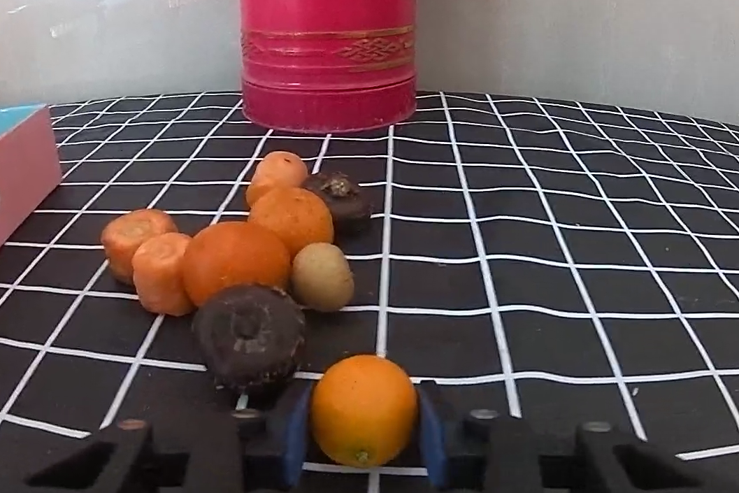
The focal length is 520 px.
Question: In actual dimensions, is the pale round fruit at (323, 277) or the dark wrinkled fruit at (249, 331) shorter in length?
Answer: The pale round fruit

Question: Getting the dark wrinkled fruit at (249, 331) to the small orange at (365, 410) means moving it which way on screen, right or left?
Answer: Right

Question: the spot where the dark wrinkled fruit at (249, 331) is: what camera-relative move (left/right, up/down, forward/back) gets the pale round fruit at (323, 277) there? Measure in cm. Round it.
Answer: Left 2 centimeters, then down 2 centimeters, then back 3 centimeters

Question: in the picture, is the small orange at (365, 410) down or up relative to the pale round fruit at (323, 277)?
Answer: Down

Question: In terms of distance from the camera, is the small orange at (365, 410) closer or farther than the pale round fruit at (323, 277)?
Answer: Closer

